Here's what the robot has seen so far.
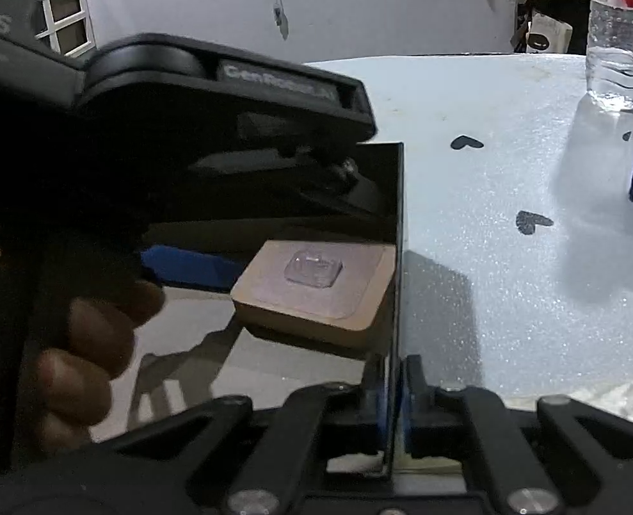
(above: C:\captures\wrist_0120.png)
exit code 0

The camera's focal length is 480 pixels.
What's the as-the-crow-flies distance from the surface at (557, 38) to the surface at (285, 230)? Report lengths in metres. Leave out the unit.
0.958
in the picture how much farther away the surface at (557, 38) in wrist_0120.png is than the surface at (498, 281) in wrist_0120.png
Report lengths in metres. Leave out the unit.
0.654
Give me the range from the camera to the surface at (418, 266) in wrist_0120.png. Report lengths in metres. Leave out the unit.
0.260
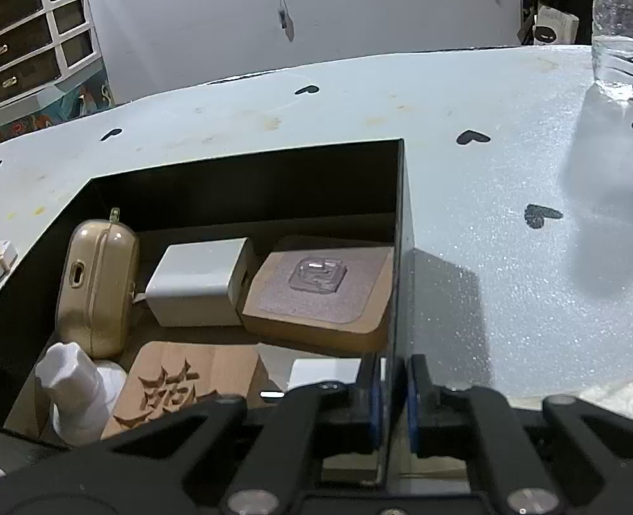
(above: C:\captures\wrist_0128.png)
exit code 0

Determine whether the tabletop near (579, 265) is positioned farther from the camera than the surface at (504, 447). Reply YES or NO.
YES.
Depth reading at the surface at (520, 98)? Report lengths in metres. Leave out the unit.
0.398
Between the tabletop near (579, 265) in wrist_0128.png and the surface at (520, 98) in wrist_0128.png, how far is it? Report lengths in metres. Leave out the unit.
0.236
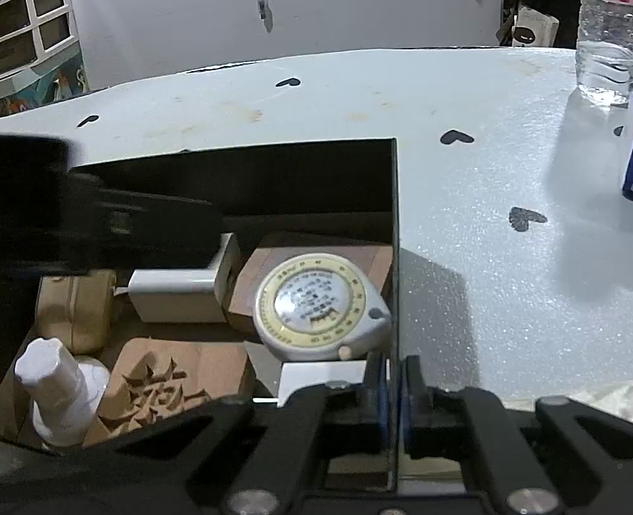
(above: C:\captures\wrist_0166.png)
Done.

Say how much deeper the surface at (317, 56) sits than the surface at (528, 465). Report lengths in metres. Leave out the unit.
0.504
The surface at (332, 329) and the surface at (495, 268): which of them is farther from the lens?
surface at (495, 268)
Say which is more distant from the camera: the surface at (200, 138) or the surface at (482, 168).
surface at (200, 138)
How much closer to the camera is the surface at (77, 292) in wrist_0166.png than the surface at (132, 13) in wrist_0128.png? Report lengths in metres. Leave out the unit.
0.881
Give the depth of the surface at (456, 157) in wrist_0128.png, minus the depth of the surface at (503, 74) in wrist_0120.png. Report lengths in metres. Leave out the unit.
-0.144
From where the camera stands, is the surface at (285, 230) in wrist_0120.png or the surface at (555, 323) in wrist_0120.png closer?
surface at (555, 323) in wrist_0120.png
